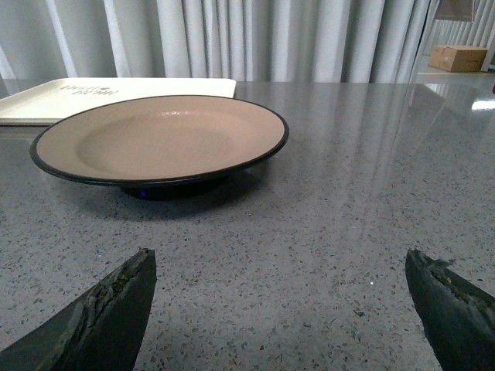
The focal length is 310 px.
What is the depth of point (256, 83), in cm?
68.2
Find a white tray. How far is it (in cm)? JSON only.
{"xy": [57, 100], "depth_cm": 57.7}
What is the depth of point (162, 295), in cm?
17.8
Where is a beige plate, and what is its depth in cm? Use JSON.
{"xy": [155, 141], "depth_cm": 33.5}
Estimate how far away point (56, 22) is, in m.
0.647
